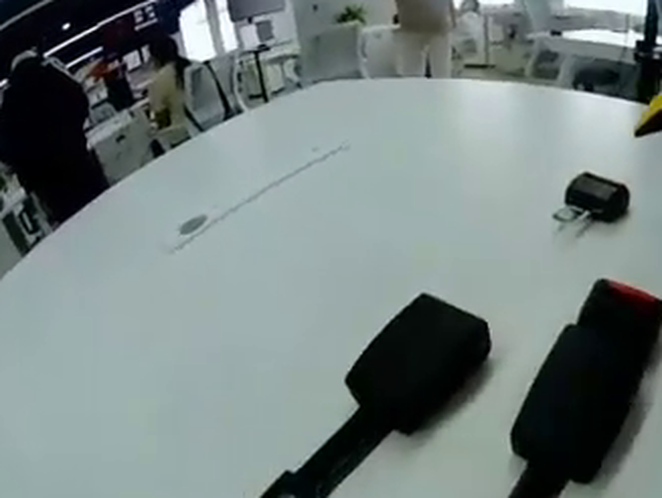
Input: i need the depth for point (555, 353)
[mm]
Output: The depth is 181 mm.
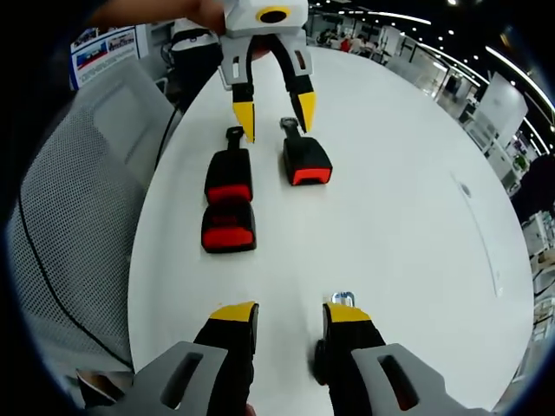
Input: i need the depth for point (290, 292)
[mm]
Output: The depth is 163 mm.
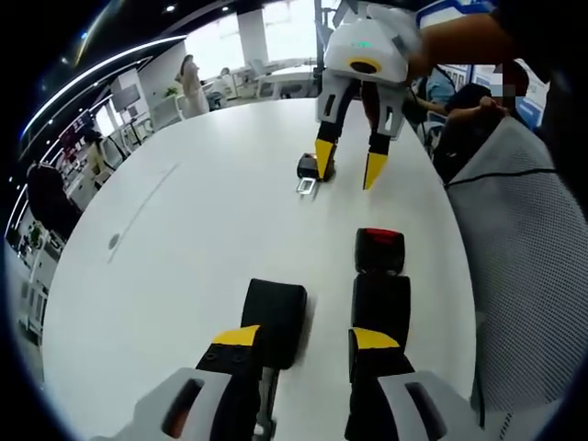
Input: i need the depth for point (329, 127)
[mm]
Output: The depth is 205 mm.
